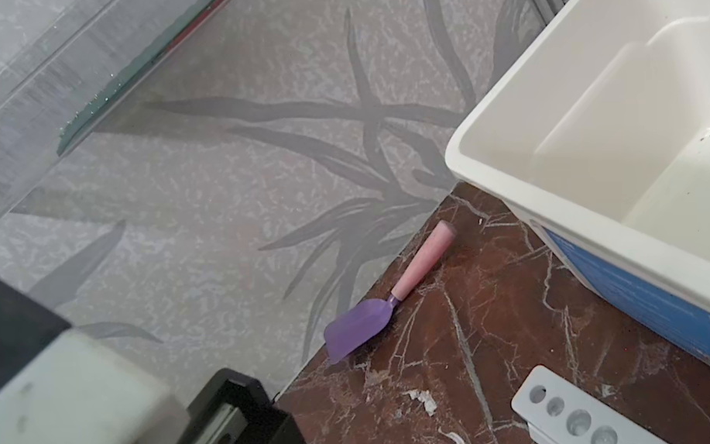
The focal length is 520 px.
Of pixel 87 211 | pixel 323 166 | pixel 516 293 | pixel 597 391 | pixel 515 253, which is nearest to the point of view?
pixel 597 391

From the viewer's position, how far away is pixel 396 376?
21.51 inches

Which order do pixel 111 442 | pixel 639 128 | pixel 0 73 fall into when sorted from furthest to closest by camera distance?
pixel 0 73 > pixel 639 128 > pixel 111 442

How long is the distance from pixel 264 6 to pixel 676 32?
457mm

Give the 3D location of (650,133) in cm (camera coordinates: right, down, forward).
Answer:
(25.8, -7.4, 42.0)

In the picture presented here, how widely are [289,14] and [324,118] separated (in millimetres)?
118

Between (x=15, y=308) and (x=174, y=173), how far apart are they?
603 mm

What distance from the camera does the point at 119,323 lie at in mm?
711

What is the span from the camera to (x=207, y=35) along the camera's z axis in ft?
2.168

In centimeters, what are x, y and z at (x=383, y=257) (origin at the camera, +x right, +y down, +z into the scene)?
(4.8, 5.2, 78.8)

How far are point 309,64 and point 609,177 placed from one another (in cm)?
41.1

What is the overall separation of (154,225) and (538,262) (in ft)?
1.490

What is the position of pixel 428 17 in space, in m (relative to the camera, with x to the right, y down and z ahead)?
(0.105, -0.253, 0.723)

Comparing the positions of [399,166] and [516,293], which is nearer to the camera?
[516,293]

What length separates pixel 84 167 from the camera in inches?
26.03

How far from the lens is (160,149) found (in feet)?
2.218

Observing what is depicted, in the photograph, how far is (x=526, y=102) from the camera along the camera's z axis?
0.388 meters

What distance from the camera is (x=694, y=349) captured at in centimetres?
28.7

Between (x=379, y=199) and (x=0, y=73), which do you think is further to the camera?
(x=379, y=199)

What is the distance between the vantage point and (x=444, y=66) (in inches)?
29.29

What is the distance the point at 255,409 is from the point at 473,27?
67.2 cm

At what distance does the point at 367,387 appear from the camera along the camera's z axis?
1.878ft
